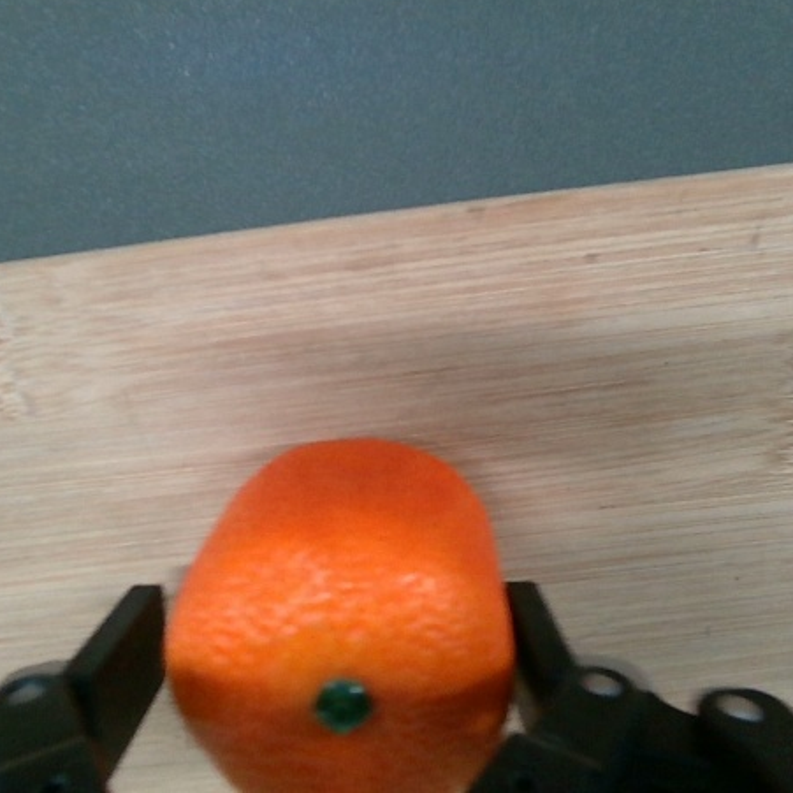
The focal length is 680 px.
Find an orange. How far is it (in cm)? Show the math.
Position in the image: (340, 635)
Edges: (171, 616), (509, 616)
Apparent size = 509 - 171 = 338 px
Physical size: about 5.8 cm
Depth = focal length * physical size / apparent size = 680 * 5.8 / 338 = 11.7 cm
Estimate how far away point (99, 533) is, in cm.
16.4
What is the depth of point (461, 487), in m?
0.142
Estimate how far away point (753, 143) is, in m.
0.155
